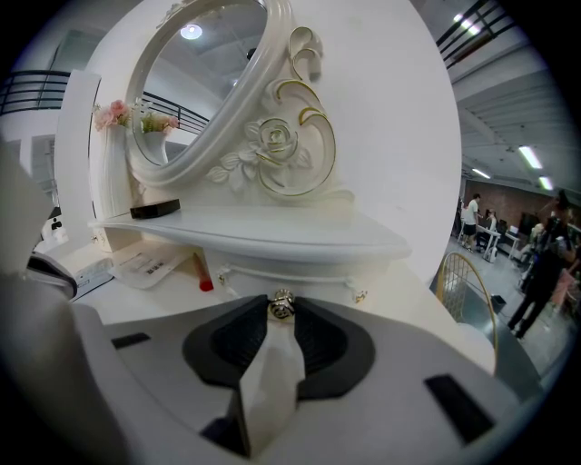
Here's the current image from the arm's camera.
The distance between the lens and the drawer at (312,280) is eleven centimetres.
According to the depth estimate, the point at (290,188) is twenty centimetres from the camera.
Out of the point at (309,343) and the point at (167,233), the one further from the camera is the point at (167,233).
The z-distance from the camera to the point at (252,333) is eight centimetres.
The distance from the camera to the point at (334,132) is seventeen centimetres.
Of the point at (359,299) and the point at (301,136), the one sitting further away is the point at (301,136).
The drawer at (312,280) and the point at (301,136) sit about eighteen centimetres from each other.
